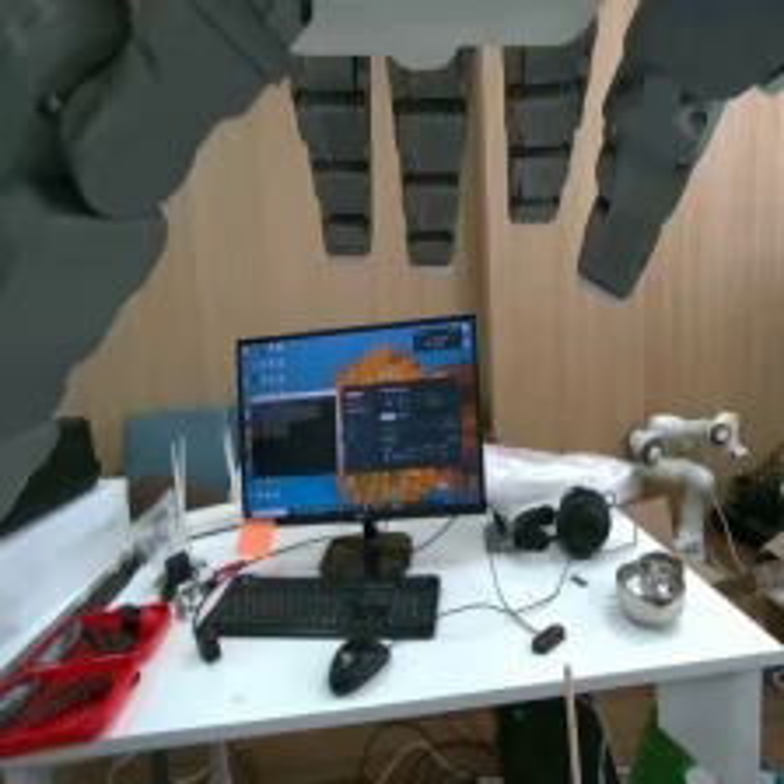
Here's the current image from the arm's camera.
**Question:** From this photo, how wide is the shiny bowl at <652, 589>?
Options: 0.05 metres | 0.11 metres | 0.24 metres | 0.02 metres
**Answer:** 0.11 metres

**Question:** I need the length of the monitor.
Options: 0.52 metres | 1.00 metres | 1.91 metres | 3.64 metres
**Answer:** 0.52 metres

